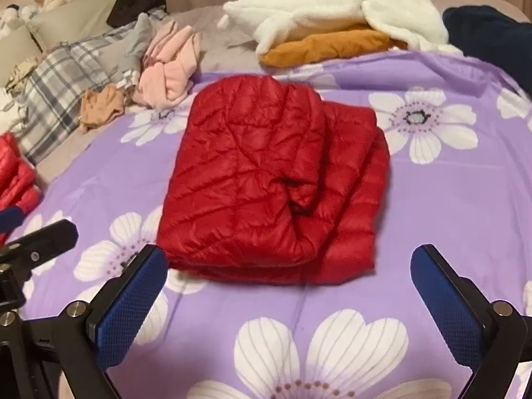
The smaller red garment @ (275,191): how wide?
23.6 cm
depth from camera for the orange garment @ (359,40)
57.0 cm
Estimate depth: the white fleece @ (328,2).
58.5 cm
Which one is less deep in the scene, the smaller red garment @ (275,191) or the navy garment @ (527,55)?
the smaller red garment
